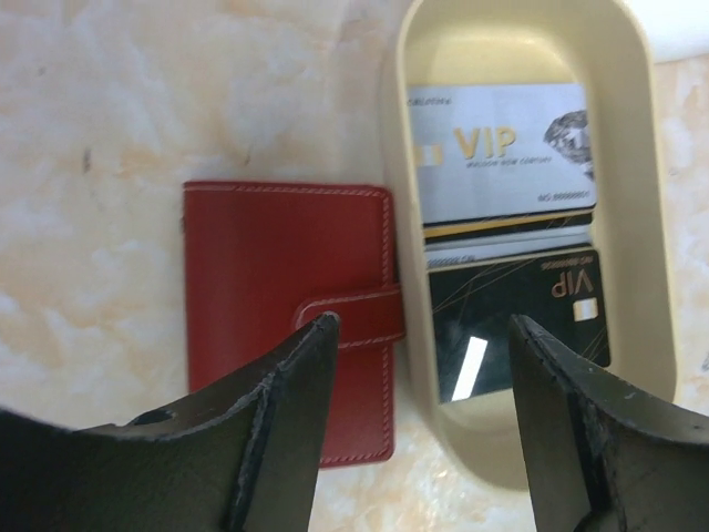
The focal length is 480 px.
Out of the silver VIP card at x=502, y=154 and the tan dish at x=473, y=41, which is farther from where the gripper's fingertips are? The tan dish
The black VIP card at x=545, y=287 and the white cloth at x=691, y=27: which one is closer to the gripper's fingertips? The black VIP card
